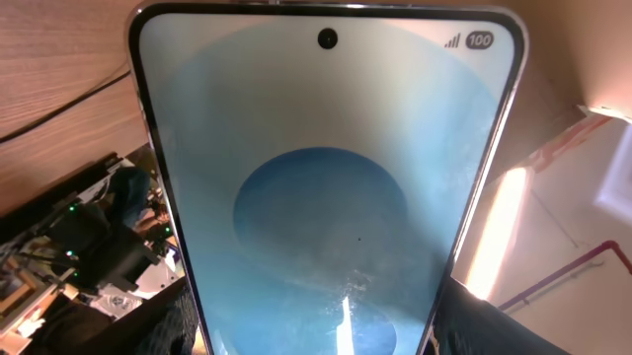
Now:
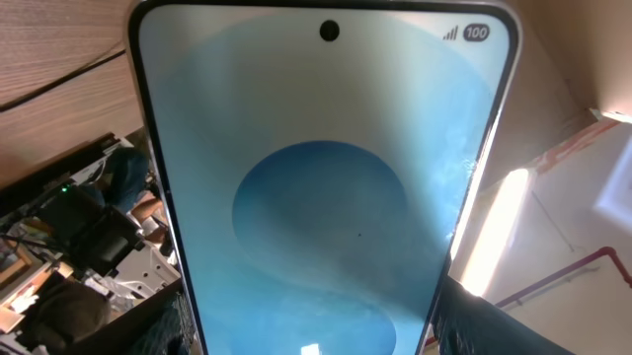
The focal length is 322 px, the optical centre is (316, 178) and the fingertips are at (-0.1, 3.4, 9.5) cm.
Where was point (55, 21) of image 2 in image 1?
[65, 51]
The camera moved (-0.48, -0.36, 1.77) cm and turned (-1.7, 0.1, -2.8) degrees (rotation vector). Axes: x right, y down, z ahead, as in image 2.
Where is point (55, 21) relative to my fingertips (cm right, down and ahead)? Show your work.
Match in image 1: (65, 51)
Lens distortion: small
Without the rotation = (65, 51) rotated by (1.7, -0.1, 2.8) degrees = (68, 27)
Shift in x = 68 - 55 = 13 px
Pixels from centre = 68 - 316 = -248 px
Depth = (focal length * move right - pixels from centre * move ahead) / shift = (322 * (-0.48) - (-248) * 1.77) / 13 = (-154.56 - (-438.96)) / 13 = 284.4 / 13 = 21.9 cm
Right of the camera ~ -18.0 cm
Down from the camera ~ -10.9 cm
Offset = (right, down, depth) - fingertips = (-18.0, -10.9, 21.9) - (-0.1, 3.4, 9.5) = (-17.9, -14.3, 12.4) cm
Between the fingers? no
